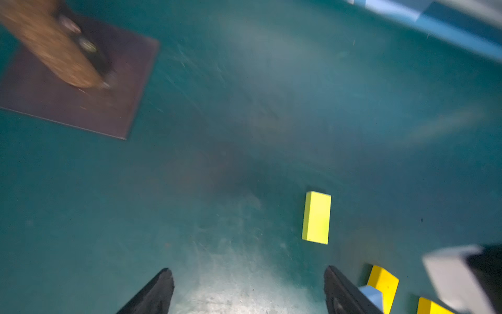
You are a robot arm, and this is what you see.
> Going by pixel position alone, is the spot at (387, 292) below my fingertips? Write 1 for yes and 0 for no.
1.
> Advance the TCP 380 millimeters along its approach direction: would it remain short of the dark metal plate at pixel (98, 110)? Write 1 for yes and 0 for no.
0
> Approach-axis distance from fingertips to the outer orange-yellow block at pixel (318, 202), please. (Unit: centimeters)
Around 12.2 centimeters to go.
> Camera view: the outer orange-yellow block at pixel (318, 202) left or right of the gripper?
For the outer orange-yellow block at pixel (318, 202), it's right.
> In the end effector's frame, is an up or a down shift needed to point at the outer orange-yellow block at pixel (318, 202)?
In the gripper's own frame, pointing straight at the outer orange-yellow block at pixel (318, 202) requires the gripper to move down.
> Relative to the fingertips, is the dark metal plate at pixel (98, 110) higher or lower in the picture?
In the picture, the dark metal plate at pixel (98, 110) appears higher than the fingertips.
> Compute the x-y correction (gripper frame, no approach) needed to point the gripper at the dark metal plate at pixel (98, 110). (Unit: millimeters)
In the gripper frame, pointing the fingers straight at the dark metal plate at pixel (98, 110) calls for a shift of 181 millimeters left and 49 millimeters up.
